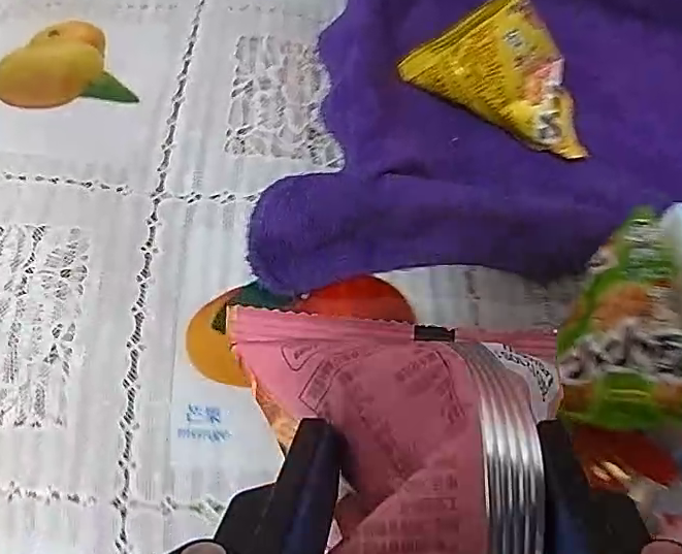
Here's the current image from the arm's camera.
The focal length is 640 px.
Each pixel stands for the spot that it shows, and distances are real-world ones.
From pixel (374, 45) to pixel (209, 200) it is 10 centimeters.
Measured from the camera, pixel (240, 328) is 15 centimeters away.
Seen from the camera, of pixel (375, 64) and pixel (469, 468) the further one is pixel (375, 64).
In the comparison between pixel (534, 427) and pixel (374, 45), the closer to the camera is pixel (534, 427).
